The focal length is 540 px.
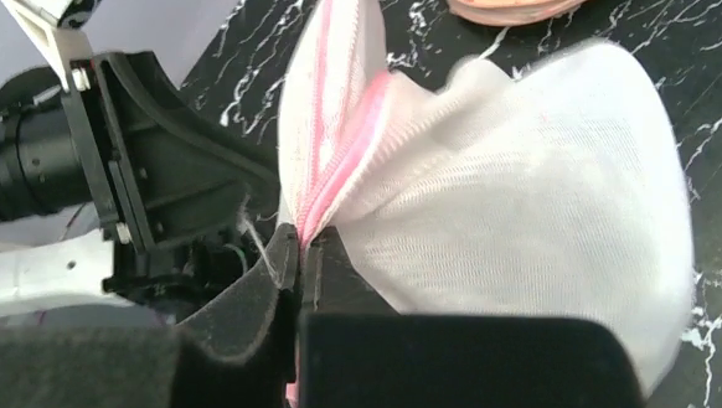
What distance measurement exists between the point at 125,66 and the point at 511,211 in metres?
0.192

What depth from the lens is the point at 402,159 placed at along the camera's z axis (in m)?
0.146

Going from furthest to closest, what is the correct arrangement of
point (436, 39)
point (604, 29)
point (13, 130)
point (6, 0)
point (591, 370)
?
point (436, 39), point (604, 29), point (13, 130), point (6, 0), point (591, 370)

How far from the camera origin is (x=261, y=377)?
0.167ft

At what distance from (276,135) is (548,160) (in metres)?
0.455

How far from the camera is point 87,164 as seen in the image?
10.18 inches

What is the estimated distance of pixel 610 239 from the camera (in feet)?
0.574

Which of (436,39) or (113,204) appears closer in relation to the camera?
(113,204)

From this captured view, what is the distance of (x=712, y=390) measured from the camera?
34.9 cm

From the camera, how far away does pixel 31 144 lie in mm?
264

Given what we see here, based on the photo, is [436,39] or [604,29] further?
[436,39]

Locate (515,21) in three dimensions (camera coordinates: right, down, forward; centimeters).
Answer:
(12.9, -15.3, 44.8)

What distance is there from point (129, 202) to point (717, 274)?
14.25 inches

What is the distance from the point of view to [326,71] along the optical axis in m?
0.138

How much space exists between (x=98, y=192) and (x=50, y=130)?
0.042 m

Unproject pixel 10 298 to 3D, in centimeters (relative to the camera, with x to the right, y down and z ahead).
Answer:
(-29.6, 8.0, 44.2)

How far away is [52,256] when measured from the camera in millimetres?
453

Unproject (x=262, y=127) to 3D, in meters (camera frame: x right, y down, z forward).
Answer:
(-0.113, -0.088, 0.605)

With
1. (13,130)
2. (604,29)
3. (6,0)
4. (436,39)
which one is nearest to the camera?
(6,0)

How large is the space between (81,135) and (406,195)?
7.32 inches

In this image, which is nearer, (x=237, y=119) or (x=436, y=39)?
(x=436, y=39)

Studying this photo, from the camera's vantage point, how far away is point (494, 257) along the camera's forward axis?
0.163m

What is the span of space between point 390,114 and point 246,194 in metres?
0.162
